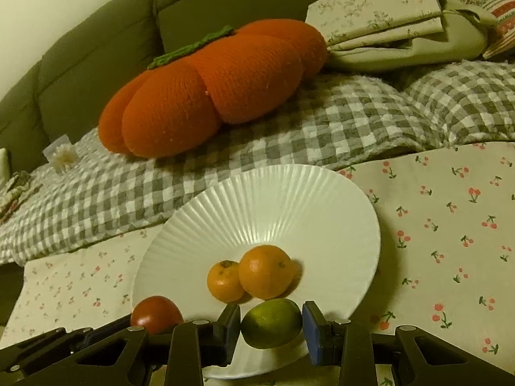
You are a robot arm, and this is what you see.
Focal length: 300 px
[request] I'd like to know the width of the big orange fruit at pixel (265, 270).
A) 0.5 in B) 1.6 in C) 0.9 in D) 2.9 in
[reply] B
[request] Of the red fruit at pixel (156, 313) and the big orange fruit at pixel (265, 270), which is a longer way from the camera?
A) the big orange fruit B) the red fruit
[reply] A
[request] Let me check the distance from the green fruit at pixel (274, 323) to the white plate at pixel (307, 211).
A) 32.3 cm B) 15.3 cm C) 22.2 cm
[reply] B
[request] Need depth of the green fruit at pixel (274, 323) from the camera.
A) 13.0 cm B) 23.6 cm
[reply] A
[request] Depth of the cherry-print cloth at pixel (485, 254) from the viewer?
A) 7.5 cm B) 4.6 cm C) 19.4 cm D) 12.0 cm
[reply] C
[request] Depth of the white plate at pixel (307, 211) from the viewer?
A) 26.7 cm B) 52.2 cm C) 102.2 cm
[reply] A
